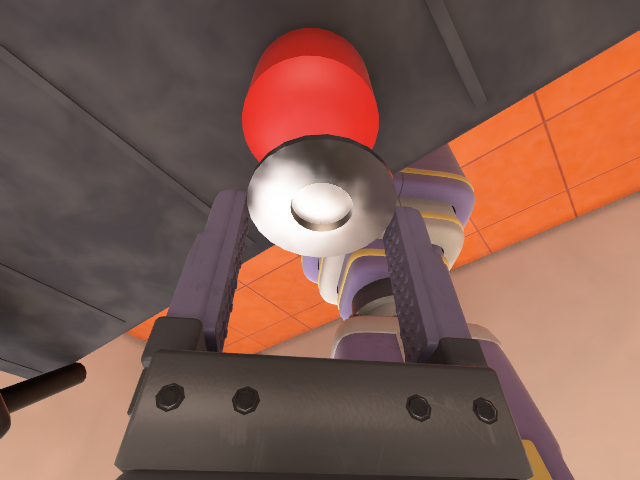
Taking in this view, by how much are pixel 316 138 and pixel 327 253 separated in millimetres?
49

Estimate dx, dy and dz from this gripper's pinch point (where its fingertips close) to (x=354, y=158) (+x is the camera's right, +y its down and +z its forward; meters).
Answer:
(0.011, -0.016, -0.021)

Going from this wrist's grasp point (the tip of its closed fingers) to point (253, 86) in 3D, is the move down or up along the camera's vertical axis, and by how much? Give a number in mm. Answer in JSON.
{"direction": "up", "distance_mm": 63}

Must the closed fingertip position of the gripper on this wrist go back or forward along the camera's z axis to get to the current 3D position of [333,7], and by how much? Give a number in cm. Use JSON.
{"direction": "forward", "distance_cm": 5.2}

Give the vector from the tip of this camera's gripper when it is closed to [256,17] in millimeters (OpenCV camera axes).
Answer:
(-33, -108, 55)

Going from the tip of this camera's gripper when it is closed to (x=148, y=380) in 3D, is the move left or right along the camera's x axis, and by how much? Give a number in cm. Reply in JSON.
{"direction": "left", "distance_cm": 3.0}

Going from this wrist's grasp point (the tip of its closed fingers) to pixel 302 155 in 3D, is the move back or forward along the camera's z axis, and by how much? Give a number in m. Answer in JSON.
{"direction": "back", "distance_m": 0.022}

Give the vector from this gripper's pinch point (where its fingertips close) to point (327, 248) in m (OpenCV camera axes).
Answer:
(0.003, 0.012, 0.007)

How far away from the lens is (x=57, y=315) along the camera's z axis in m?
0.38

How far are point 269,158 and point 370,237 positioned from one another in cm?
4.9

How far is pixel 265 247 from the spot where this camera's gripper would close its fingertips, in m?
0.19

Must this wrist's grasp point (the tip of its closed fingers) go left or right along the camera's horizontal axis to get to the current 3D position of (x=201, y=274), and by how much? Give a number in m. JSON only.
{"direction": "left", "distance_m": 0.031}

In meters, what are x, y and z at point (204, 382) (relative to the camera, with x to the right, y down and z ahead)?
(-0.021, 0.026, 0.063)

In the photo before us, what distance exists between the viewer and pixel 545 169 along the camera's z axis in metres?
1.10

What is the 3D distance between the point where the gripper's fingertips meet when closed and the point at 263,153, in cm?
7.1

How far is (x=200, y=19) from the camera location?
186mm

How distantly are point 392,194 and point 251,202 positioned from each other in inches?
1.90

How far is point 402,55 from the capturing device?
19.9 cm

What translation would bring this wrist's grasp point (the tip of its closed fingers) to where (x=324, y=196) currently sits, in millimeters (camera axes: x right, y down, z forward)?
(2, -6, -7)

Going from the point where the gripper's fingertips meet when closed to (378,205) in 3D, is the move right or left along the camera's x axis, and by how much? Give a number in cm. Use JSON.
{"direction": "right", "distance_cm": 2.0}
